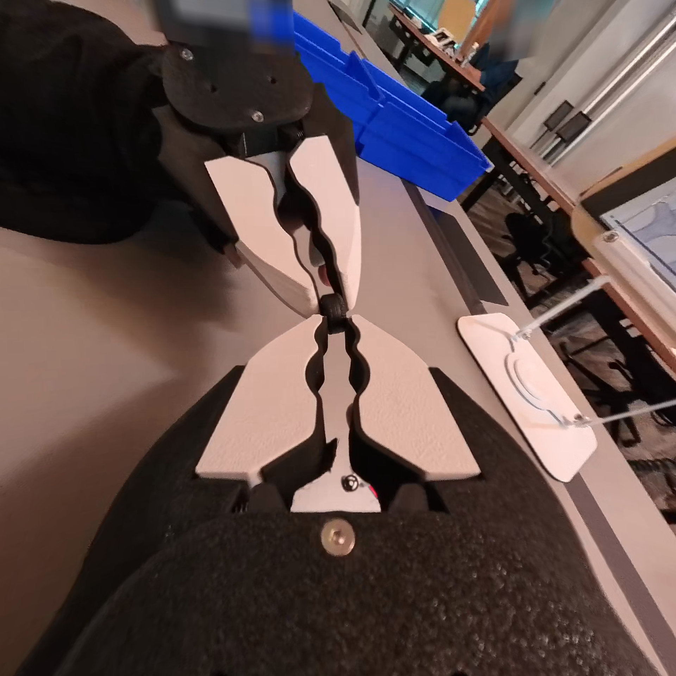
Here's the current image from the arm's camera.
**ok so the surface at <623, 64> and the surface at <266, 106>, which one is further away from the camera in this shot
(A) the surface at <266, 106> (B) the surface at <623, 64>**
(B)

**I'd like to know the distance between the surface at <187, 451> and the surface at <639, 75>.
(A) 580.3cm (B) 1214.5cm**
(A)

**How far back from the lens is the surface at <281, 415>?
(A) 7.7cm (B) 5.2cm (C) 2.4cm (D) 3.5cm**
(A)

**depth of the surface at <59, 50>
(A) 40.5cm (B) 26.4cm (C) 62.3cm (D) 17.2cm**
(D)

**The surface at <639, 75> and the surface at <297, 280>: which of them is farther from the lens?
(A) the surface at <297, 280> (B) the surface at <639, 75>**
(B)

